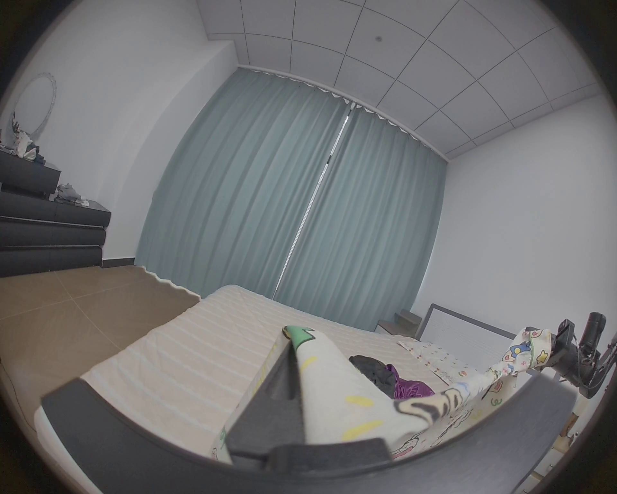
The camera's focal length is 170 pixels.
<question>What's the depth to the spot at pixel (x=346, y=135)?</question>
<answer>Approx. 1.67 m</answer>
<question>Compare the spot at pixel (x=230, y=225) with the spot at pixel (x=265, y=329): which one is closer to the camera?</question>
<answer>The spot at pixel (x=265, y=329)</answer>
<question>which of the spot at pixel (x=435, y=268) and the spot at pixel (x=457, y=267) does the camera see from farther away</question>
<answer>The spot at pixel (x=435, y=268)</answer>
<question>What is the distance between the camera and the spot at pixel (x=439, y=316)?</question>
<answer>Approx. 1.35 m</answer>
<question>What's the distance to the spot at pixel (x=373, y=106) from the camera position?</question>
<answer>Approx. 1.68 m</answer>
<question>How far would I have to move to get from the spot at pixel (x=457, y=267) to the spot at pixel (x=230, y=225) in a straight line?</question>
<answer>Approx. 2.38 m</answer>
